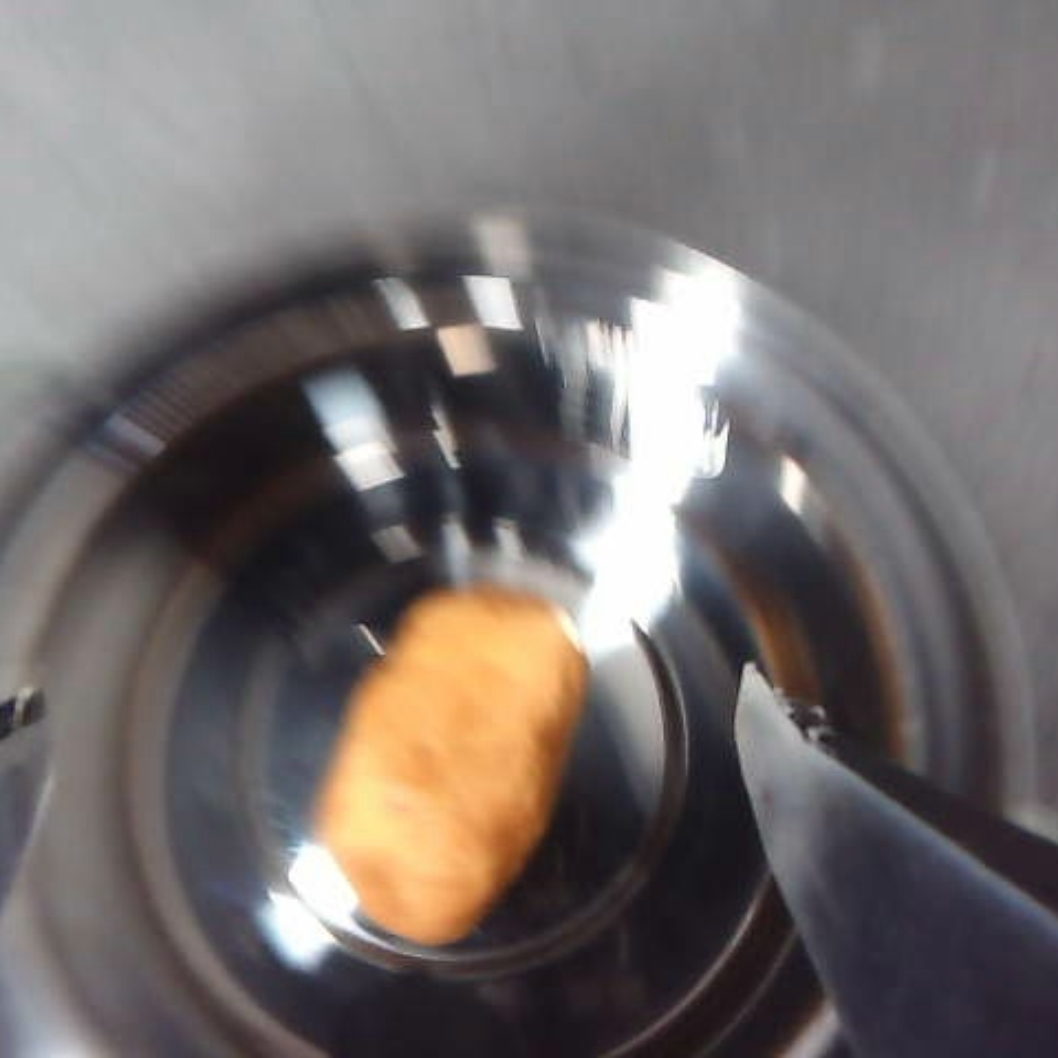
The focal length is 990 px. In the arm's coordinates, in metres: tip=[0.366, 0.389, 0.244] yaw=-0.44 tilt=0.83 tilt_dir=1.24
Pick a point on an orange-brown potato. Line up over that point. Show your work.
Orange-brown potato: at (437, 794)
Where the gripper would land: (449, 841)
Gap right in the image ~ -0.002 m
Gap up in the image ~ 0.010 m
Image right, in the arm's axes = (cos(yaw), sin(yaw)) = (cos(-0.44), sin(-0.44)) = (0.905, -0.426)
Image up, in the arm's axes = (-sin(yaw), cos(yaw)) = (0.426, 0.905)
Move = gap right * image right + gap up * image up = -0.002 * (0.905, -0.426) + 0.010 * (0.426, 0.905) = (0.002, 0.010) m
Goal = tip + move = (0.366, 0.389) + (0.002, 0.010) = (0.368, 0.399) m
Distance to move = sqrt(0.002**2 + 0.010**2) = 0.010 m
Lined up already (within 0.02 m)? 0.010 < 0.02, so yes
